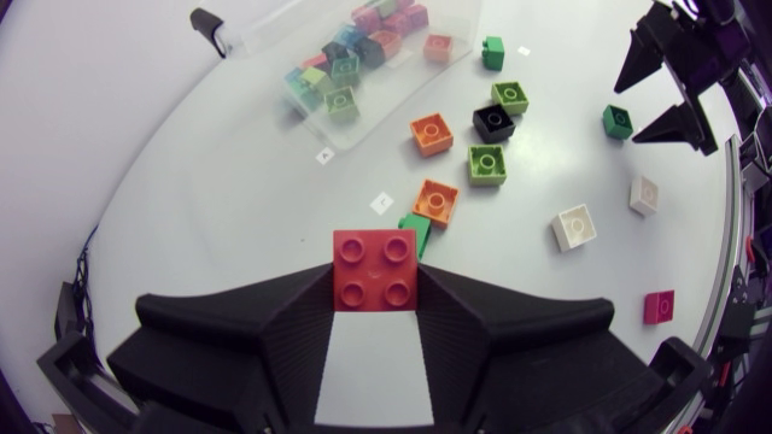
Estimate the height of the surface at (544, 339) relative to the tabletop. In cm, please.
18cm.
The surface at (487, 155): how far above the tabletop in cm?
2cm.
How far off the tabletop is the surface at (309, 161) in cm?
0cm.
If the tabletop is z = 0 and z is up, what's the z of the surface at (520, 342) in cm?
19cm.
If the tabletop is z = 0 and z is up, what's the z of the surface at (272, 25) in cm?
17cm.
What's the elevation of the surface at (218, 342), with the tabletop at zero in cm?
20cm.
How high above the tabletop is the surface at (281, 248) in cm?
0cm.
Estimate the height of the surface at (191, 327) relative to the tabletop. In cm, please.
20cm.
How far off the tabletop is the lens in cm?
23cm.
